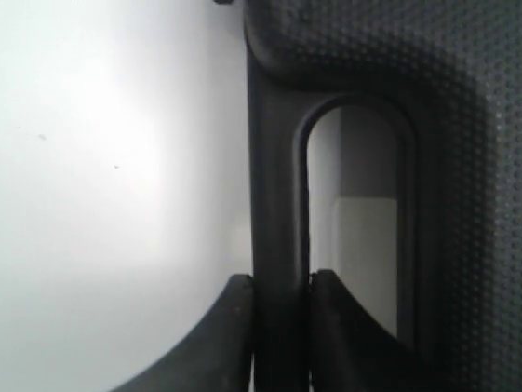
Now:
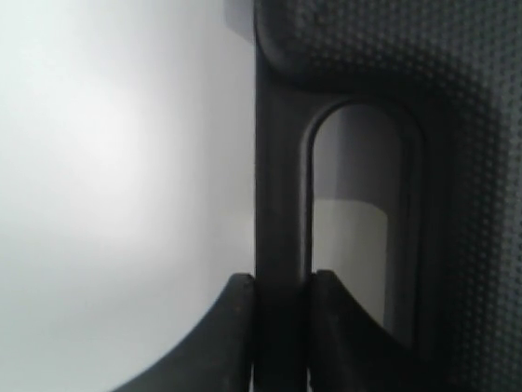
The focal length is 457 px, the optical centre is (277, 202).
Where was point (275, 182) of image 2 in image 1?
moved
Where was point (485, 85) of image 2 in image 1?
moved
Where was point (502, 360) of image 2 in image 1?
moved
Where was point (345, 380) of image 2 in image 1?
on the gripper
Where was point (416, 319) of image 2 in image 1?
on the gripper
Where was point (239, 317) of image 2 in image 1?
on the gripper
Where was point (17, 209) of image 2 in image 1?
out of view
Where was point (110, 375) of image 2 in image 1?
out of view
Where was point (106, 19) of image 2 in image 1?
out of view
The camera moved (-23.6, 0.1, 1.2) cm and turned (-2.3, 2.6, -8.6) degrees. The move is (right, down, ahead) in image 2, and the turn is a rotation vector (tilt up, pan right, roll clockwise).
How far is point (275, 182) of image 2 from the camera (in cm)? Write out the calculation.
Match in image 1: it moved, so can't triangulate
Depth ~ 10.5 cm
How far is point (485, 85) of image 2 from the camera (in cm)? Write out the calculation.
Match in image 1: it moved, so can't triangulate
Depth ~ 8.4 cm
